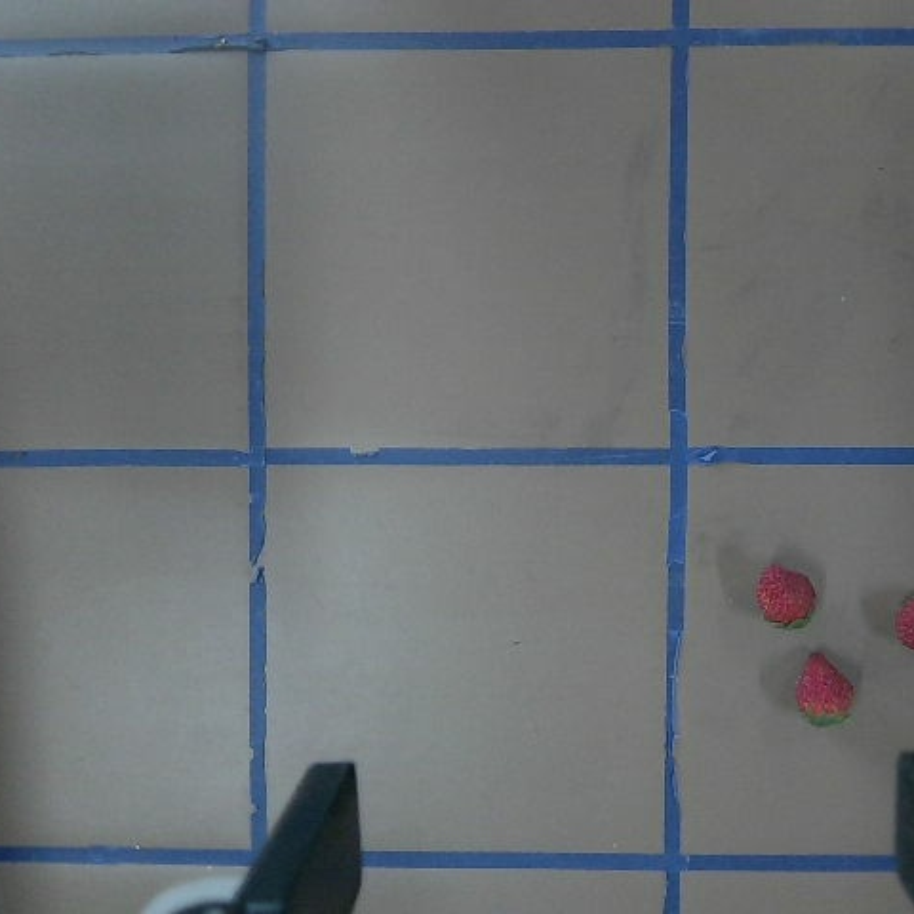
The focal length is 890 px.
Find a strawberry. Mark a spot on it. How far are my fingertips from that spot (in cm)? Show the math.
Where the fingertips would meet: pixel (622, 778), depth ≈ 16.0 cm
Strawberry: pixel (825, 690), depth ≈ 48.8 cm
Forward = object depth − fingertip depth = 48.8 − 16.0 = 32.8 cm
Right of the fingertips ≈ 13.7 cm
Down from the fingertips ≈ 7.0 cm
Straight-line distance = √(forward² + right² + down²) = √(32.8² + 13.7² + 7.0²) = 36.2 cm
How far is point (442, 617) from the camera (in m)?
0.515
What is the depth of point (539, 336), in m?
0.508
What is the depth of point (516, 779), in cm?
51.8
